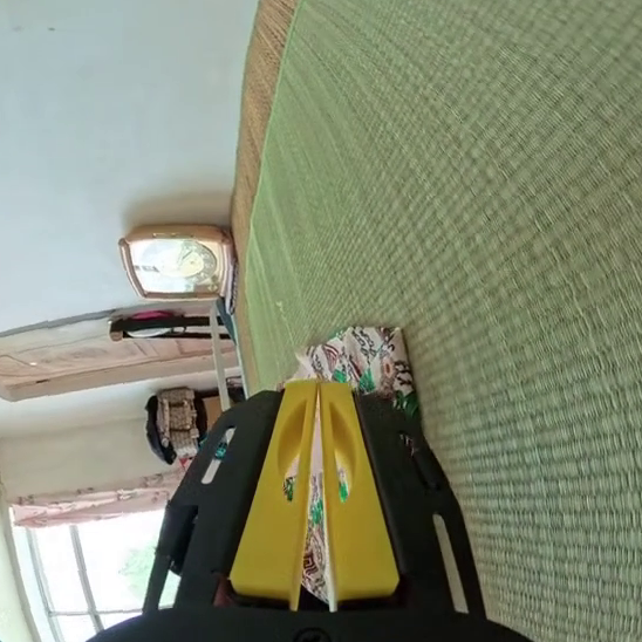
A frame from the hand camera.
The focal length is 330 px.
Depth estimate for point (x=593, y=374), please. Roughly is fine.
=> It's about 112 mm away.
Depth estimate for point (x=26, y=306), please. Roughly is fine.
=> It's about 1214 mm away.
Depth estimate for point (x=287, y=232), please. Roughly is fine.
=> It's about 548 mm away.
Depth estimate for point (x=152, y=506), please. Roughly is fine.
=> It's about 2854 mm away.
